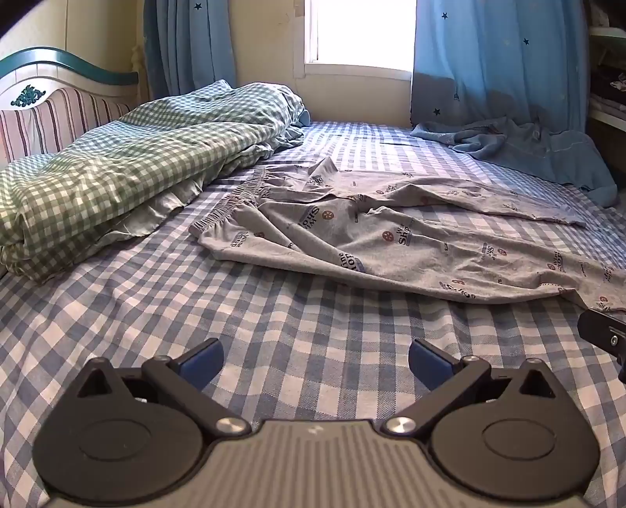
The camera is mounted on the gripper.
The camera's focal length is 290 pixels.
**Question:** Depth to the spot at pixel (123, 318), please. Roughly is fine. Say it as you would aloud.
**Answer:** twenty-six centimetres

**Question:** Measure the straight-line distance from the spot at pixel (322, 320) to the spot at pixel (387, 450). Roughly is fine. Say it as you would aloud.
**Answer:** twenty-two centimetres

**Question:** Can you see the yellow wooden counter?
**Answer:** no

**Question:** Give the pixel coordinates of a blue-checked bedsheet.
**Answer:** (273, 344)

